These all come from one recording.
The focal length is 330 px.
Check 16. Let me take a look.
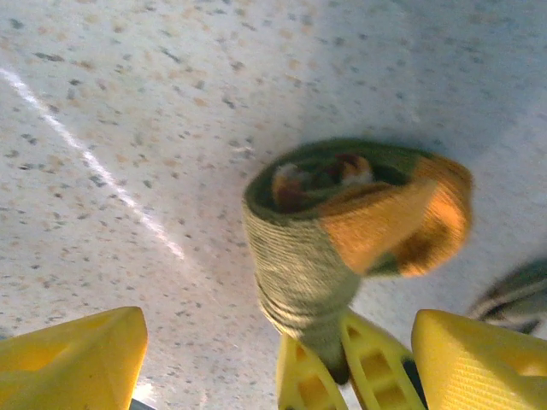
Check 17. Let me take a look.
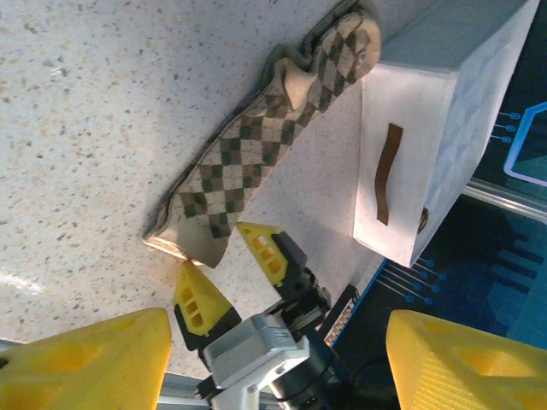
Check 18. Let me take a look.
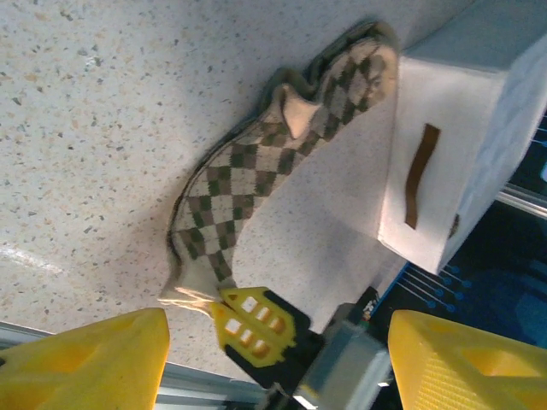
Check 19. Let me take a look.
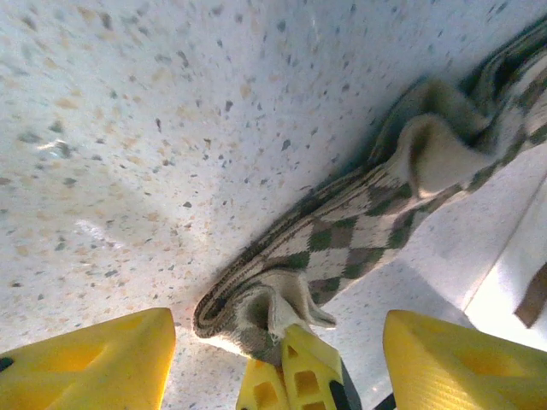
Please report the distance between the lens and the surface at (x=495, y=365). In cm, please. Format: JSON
{"value_cm": 6.8}

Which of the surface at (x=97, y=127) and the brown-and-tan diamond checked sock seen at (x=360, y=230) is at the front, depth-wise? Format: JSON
{"value": "surface at (x=97, y=127)"}

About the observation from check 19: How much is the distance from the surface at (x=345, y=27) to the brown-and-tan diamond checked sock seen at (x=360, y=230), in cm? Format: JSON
{"value_cm": 8.7}

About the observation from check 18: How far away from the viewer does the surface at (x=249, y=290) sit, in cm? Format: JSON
{"value_cm": 23.0}

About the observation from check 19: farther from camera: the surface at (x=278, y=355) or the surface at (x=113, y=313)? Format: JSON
{"value": "surface at (x=278, y=355)"}

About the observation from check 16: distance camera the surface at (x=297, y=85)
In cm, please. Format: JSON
{"value_cm": 12.1}

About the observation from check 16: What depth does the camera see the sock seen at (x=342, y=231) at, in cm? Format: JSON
{"value_cm": 10.2}

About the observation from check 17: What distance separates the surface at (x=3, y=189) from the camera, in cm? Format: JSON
{"value_cm": 17.1}

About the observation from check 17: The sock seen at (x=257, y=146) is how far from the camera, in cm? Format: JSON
{"value_cm": 29.3}

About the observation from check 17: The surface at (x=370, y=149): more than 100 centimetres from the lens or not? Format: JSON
{"value": false}

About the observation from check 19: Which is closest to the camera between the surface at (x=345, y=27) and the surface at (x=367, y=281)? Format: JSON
{"value": "surface at (x=345, y=27)"}

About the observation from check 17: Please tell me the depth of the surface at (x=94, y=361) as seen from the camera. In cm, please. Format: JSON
{"value_cm": 6.3}

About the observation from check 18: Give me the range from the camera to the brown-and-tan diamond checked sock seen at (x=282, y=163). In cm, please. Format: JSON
{"value_cm": 28.8}

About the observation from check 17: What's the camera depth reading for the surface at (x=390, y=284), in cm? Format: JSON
{"value_cm": 87.3}

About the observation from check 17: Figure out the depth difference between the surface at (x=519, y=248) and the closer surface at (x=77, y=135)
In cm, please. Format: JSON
{"value_cm": 62.7}

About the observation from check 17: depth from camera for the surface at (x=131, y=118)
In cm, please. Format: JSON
{"value_cm": 20.8}

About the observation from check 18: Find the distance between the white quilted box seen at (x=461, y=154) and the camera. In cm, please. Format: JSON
{"value_cm": 36.6}

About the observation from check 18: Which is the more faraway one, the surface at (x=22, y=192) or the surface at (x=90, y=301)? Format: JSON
{"value": "surface at (x=90, y=301)"}

